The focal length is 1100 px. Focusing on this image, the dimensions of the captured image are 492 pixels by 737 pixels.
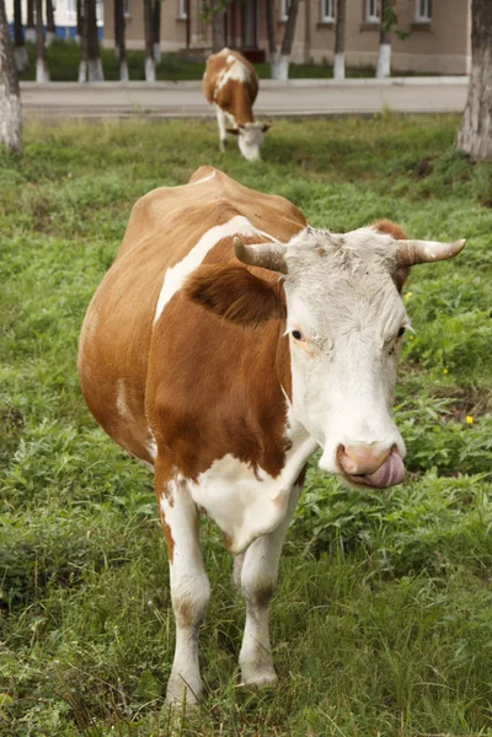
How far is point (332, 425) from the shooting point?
9.75 feet

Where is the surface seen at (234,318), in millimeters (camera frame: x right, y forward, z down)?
(-36, 3404, -155)

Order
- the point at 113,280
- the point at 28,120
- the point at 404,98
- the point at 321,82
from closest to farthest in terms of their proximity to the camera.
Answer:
the point at 113,280
the point at 28,120
the point at 404,98
the point at 321,82

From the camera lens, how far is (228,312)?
338cm

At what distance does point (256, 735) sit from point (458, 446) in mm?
2558

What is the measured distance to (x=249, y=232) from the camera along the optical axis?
3.86 metres

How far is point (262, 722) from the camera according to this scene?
11.7ft

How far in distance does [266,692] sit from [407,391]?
114 inches

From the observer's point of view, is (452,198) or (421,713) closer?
(421,713)

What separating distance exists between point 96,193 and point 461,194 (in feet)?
12.4

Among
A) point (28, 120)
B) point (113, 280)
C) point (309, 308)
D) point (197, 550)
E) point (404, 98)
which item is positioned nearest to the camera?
point (309, 308)

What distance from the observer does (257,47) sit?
1596 inches

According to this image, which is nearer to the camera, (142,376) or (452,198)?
(142,376)

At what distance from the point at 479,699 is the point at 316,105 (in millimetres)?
20007

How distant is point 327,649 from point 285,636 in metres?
0.27

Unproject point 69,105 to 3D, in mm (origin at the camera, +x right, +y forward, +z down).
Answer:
(-3551, 22062, -5308)

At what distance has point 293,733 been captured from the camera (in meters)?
3.29

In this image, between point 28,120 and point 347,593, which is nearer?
point 347,593

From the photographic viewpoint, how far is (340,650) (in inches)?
150

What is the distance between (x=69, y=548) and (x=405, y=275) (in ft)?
6.22

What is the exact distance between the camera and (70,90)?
27.4m

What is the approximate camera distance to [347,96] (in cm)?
2497

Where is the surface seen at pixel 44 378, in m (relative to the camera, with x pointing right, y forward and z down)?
(-1.16, 6.32, 0.06)
